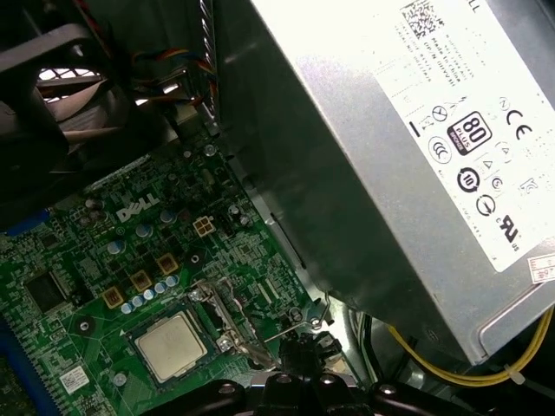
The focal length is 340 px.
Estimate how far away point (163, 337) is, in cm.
20.3
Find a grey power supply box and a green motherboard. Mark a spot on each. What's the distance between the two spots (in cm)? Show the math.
Grey power supply box: pixel (388, 125), depth ≈ 8.9 cm
Green motherboard: pixel (151, 289), depth ≈ 20.5 cm
Offset across the image ≈ 12.6 cm
Depth offset = 20.5 - 8.9 = 11.6 cm
Distance = √(offset across the image² + depth offset²) = √(12.6² + 11.6²) = 17.1 cm
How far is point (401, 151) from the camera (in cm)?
8.9
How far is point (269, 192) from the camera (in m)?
0.203
